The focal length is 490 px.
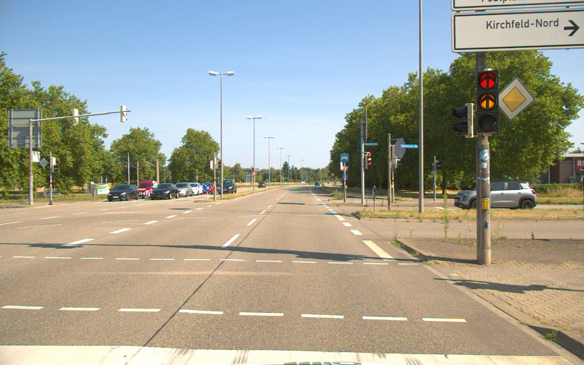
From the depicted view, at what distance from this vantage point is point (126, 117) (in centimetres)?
3601

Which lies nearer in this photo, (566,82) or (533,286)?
(533,286)

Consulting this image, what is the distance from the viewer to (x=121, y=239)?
42.0ft

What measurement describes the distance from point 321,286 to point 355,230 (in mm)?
8738

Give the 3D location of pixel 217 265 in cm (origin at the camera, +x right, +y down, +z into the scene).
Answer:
(-144, 148, 886)

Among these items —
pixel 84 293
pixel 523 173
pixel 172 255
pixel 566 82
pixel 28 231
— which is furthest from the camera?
pixel 523 173

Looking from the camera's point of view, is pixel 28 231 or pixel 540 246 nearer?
pixel 540 246

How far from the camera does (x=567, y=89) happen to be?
44.7 m

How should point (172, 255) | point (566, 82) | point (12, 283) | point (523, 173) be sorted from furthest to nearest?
point (523, 173), point (566, 82), point (172, 255), point (12, 283)

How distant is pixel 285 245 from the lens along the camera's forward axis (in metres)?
11.9

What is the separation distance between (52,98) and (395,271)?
6864 cm

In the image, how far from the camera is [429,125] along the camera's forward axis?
162 feet

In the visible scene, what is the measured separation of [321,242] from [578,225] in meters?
10.7

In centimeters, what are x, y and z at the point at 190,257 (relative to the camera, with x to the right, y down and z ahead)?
(-214, 150, 985)

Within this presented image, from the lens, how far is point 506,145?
149 feet

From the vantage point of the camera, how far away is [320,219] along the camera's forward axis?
2031 cm

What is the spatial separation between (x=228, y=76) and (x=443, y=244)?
33.3 m

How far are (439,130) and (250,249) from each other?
40.2 meters

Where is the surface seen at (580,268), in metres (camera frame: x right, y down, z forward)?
(5.21, 1.56, 9.03)

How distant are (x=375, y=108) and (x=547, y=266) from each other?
69978mm

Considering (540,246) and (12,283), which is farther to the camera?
(540,246)

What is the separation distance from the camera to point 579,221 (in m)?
19.0

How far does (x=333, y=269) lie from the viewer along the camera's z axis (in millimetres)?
8719
